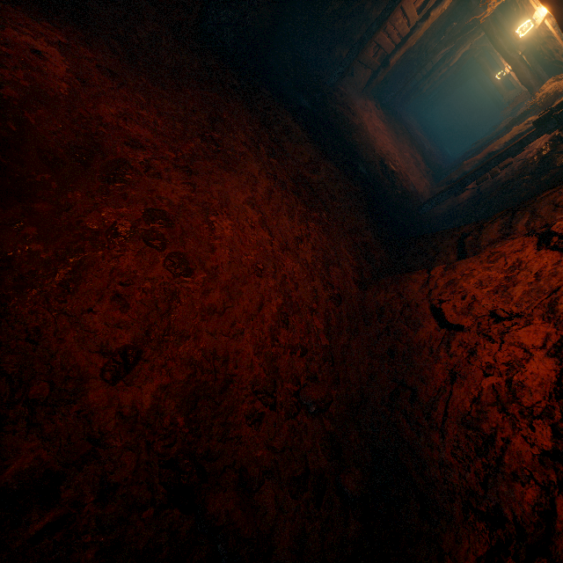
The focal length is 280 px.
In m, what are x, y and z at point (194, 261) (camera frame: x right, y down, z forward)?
(-0.65, -0.15, 2.10)

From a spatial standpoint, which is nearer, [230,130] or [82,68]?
[82,68]

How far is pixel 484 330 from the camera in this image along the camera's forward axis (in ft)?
7.95

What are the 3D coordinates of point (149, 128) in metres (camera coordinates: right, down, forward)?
(-1.24, -1.43, 2.64)

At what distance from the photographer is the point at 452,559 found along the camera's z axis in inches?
60.2

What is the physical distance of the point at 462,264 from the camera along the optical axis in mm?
3115

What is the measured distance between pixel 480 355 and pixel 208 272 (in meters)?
2.28

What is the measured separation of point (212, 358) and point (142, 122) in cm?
227

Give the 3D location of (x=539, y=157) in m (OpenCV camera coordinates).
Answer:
(5.42, -2.60, 5.91)

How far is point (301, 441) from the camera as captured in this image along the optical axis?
6.95ft

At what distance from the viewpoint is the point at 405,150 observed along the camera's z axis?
1020 centimetres

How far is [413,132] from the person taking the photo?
13.5 meters

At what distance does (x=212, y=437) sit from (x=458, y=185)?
309 inches

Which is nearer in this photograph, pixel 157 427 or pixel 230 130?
pixel 157 427

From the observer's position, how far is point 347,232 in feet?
14.0

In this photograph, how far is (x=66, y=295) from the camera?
5.02 feet

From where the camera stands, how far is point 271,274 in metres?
2.72

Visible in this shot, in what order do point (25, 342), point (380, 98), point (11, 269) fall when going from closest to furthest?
point (25, 342)
point (11, 269)
point (380, 98)

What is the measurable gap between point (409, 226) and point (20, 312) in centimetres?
647

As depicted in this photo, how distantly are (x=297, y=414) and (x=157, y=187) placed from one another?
84.7 inches

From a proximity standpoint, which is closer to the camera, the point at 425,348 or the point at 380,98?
the point at 425,348

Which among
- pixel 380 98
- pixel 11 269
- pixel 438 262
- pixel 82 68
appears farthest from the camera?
pixel 380 98

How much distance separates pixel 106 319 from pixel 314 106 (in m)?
6.31
